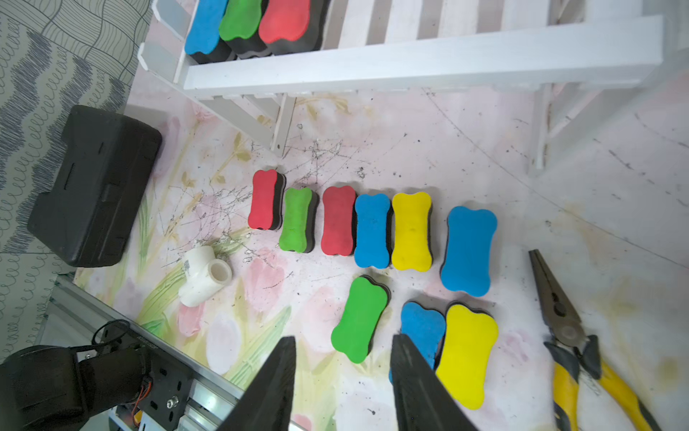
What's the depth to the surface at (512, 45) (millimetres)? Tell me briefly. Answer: Its depth is about 111 millimeters.
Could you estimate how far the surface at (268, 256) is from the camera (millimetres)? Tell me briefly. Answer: It's roughly 309 millimeters from the lens.
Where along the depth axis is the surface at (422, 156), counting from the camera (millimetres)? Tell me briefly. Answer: 259 millimeters.
